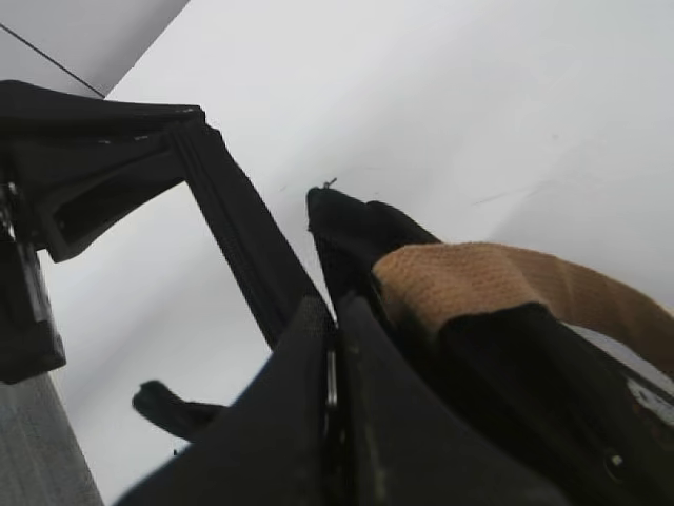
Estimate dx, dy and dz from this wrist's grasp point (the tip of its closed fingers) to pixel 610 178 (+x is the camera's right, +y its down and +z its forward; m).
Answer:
(0.155, -0.057, 0.174)

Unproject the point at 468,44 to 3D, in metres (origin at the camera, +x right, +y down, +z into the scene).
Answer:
(0.091, -0.134, 0.368)

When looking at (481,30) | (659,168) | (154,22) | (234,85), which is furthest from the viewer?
(154,22)

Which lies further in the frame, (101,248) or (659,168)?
(101,248)

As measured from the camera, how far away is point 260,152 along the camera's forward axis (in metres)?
0.431

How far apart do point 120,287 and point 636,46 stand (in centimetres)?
42.9

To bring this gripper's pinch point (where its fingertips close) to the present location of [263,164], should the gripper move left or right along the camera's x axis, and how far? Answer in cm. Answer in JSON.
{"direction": "left", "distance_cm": 6.1}

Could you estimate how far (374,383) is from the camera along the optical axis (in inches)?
3.25

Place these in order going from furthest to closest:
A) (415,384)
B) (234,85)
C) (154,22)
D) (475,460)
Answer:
(154,22) > (234,85) > (415,384) > (475,460)

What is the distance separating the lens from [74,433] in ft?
1.413

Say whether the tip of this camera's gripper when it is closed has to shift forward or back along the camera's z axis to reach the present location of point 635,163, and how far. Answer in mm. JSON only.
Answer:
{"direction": "forward", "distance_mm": 170}

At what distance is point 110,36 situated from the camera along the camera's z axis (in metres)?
0.597

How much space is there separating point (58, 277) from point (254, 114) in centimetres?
25.2

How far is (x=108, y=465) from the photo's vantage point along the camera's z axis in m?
0.400

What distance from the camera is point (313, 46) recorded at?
0.442 meters

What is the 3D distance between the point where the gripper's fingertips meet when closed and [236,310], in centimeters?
28.1

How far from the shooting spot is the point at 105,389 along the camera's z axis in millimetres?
427

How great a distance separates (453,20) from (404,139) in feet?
0.319

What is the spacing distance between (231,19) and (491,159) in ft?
1.032

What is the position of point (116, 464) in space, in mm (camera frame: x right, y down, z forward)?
(-170, 175, 397)

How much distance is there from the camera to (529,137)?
0.325 meters

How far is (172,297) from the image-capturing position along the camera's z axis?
0.425m

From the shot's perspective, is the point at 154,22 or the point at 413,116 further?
the point at 154,22

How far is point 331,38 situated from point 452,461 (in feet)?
1.375

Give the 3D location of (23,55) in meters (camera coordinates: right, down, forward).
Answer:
(-0.346, -0.196, 0.571)

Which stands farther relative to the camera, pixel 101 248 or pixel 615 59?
pixel 101 248

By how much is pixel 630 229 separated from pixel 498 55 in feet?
0.484
